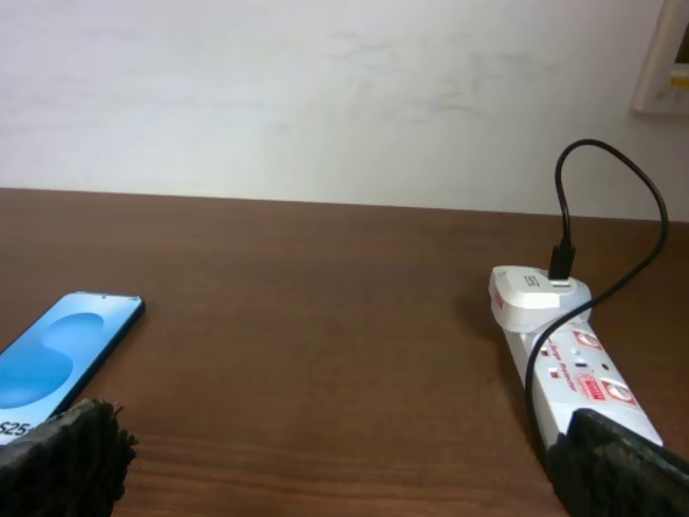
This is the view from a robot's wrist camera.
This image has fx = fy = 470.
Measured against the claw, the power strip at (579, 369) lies right.
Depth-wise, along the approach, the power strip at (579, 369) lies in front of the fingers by 19.1cm.
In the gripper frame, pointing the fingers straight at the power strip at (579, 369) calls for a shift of 16.2cm to the right and 13.5cm down.
